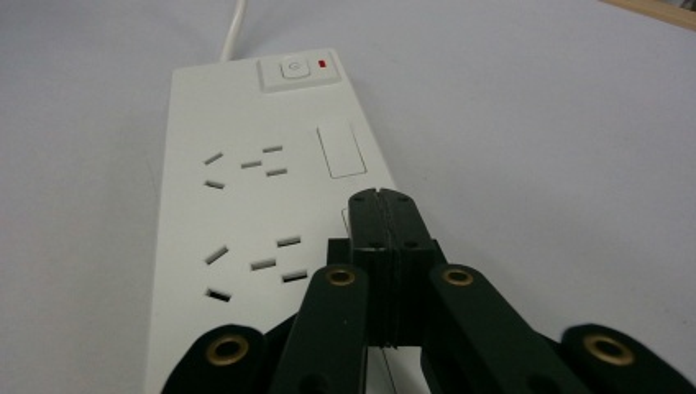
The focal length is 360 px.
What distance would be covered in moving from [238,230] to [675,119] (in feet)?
0.762

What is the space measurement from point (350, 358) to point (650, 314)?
0.132 meters

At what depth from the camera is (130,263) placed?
0.450 ft

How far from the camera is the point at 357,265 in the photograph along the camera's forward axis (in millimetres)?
78

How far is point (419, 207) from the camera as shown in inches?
6.10

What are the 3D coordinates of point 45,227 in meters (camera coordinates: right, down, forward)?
(-0.126, 0.013, 0.147)

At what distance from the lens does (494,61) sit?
22.5cm

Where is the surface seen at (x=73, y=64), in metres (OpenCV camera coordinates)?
(-0.171, -0.082, 0.221)

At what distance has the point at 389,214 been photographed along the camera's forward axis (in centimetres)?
9.0

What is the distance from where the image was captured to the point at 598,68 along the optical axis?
0.222 meters

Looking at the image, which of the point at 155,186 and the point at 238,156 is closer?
the point at 238,156

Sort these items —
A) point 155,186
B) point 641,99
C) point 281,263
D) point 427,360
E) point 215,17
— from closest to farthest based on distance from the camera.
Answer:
1. point 427,360
2. point 281,263
3. point 155,186
4. point 641,99
5. point 215,17

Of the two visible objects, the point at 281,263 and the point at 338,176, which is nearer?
the point at 281,263

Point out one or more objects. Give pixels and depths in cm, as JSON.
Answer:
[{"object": "switch", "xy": [297, 69], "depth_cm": 17.1}, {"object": "strip", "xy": [238, 204], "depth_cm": 12.5}]

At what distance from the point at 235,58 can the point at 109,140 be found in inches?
3.57

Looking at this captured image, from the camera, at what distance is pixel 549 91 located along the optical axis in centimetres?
20.7

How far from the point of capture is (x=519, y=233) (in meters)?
0.147

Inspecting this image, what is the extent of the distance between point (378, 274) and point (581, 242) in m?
0.111
